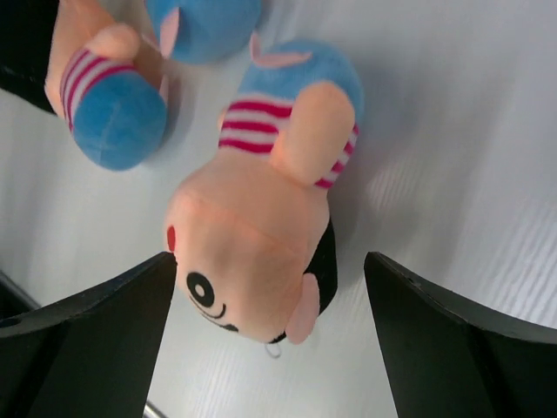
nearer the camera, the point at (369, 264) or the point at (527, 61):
the point at (369, 264)
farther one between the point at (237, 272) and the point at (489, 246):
the point at (489, 246)
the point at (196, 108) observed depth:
28.9 cm
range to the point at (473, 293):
19.7 cm
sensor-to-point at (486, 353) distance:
6.5 cm
